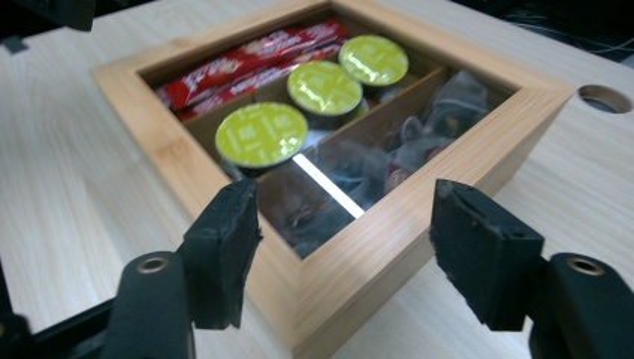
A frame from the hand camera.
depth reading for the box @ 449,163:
16.6cm
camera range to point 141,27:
44.5cm
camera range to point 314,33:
26.4cm
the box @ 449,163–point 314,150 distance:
7.4cm
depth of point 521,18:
176.7cm
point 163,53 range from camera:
23.5cm
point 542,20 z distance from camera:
174.6cm
